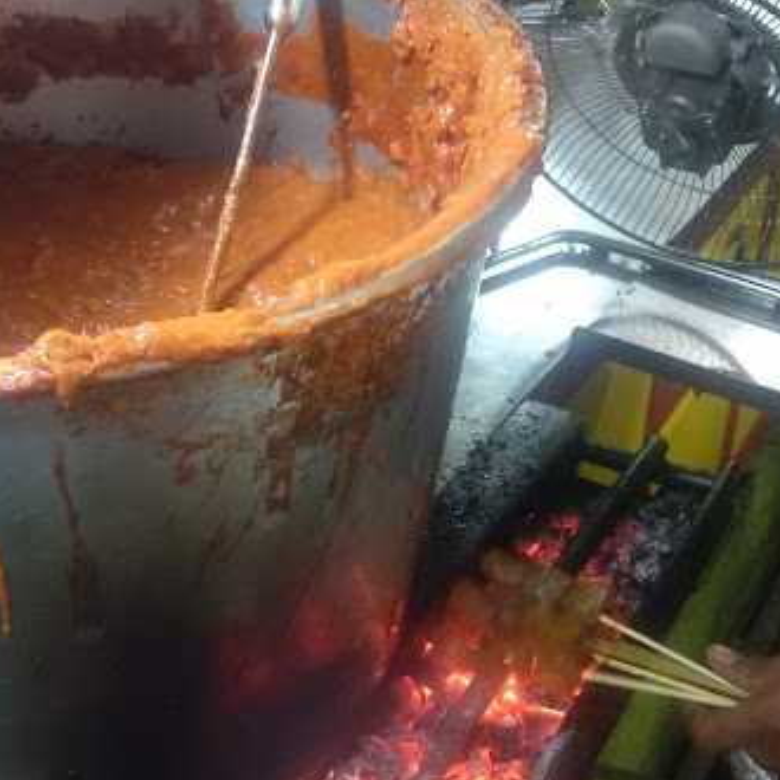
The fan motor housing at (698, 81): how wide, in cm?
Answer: 12.7
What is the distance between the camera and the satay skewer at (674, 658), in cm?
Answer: 96.5
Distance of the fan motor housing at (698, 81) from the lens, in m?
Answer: 1.172
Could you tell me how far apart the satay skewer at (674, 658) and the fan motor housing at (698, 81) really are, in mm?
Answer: 434
